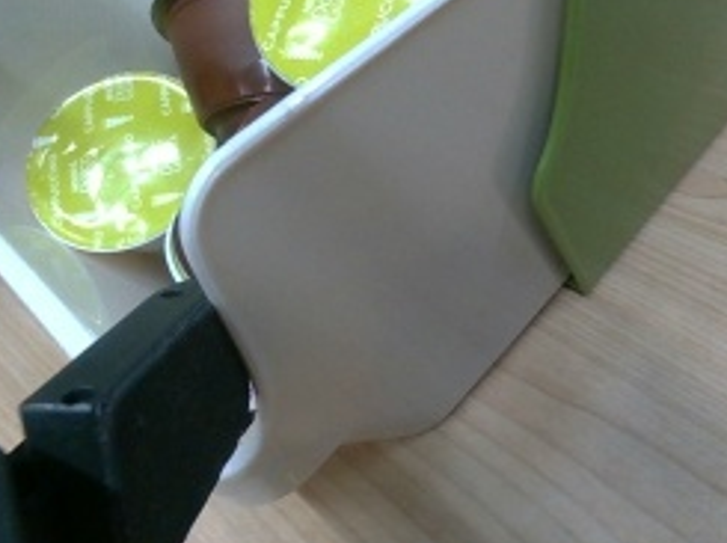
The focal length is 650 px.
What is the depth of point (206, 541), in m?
0.158
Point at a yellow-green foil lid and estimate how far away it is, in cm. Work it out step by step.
Location: (120, 146)
Edges: (68, 241), (161, 76)
Size in the image = sqrt((161 - 68)^2 + (241 - 76)^2) = 189 px
Physical size: about 4.9 cm
Depth = focal length * physical size / size in the image = 650 * 4.9 / 189 = 16.9 cm
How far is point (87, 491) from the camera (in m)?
0.060
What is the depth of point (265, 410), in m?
0.092
